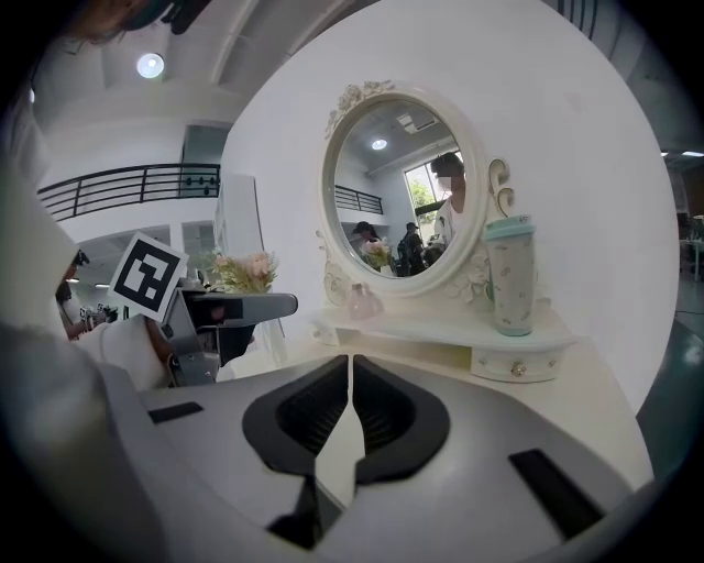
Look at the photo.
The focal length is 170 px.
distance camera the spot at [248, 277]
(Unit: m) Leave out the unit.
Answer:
0.372
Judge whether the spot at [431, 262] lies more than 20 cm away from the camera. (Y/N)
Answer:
Y
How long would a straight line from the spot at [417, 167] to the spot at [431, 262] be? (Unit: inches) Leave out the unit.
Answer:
9.9
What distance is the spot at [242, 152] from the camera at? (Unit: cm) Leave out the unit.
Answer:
132.6
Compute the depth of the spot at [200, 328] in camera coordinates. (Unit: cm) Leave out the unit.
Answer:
11.7
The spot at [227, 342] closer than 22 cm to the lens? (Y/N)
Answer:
Y
